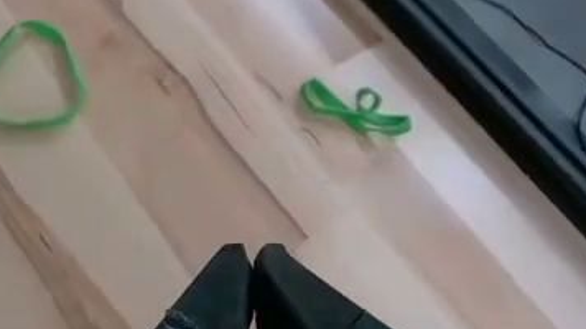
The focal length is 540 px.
Prompt: Quick one: depth of the surface at column 302, row 33?
(A) 67 cm
(B) 14 cm
(C) 145 cm
(D) 31 cm
Response: D

Prompt: how far between the surface at column 275, row 18 and the surface at column 359, row 277
(A) 15 cm
(B) 25 cm
Response: A

Prompt: Give the depth of the surface at column 27, row 23 relative to the camera.
(A) 42 cm
(B) 26 cm
Response: B

Prompt: Give me the range from the camera to the surface at column 234, row 198.
(A) 12 cm
(B) 25 cm
Response: B

Prompt: Where along the depth axis is the surface at column 372, row 211, counting from the camera?
(A) 15 cm
(B) 48 cm
(C) 27 cm
Response: C

Prompt: What's the camera depth reading for the surface at column 275, row 18?
(A) 54 cm
(B) 31 cm
Response: B

Prompt: depth of the surface at column 302, row 255
(A) 25 cm
(B) 15 cm
Response: A

Prompt: Give me the depth of the surface at column 359, row 277.
(A) 76 cm
(B) 15 cm
(C) 44 cm
(D) 25 cm
Response: D

